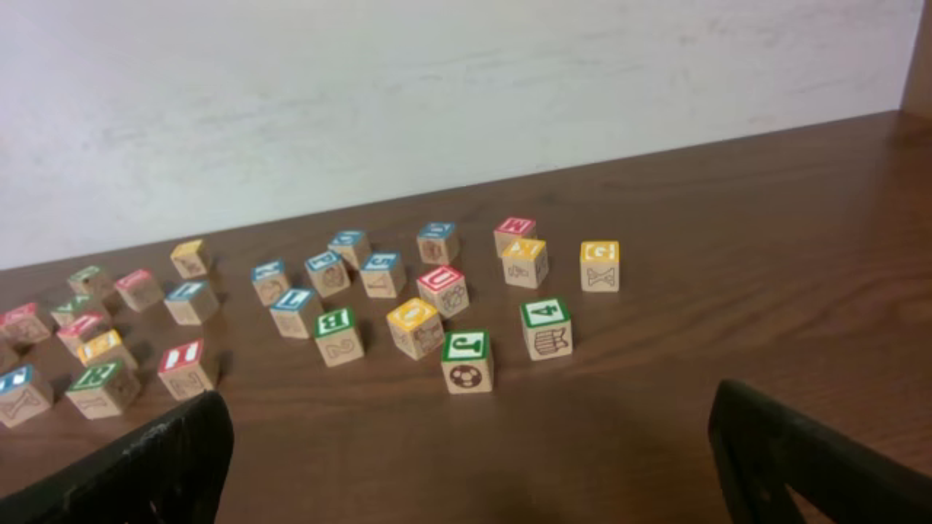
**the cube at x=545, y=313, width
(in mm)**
Around 32 millimeters

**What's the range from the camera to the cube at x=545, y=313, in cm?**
Around 33.1 centimeters

